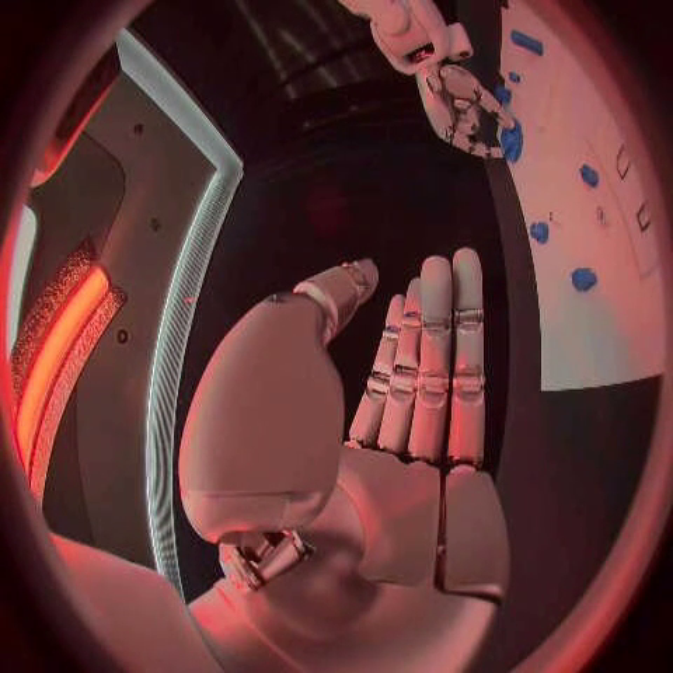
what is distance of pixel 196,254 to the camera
Pixel 196,254 sits about 102.7 cm away.
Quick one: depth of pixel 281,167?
It's about 107.7 cm away.
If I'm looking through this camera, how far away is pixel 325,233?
Around 77.6 cm.
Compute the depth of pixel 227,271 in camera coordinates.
Its depth is about 98.2 cm.
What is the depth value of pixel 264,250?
It's 90.0 cm away.
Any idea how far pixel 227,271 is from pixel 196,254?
Roughly 34.3 cm in a straight line.
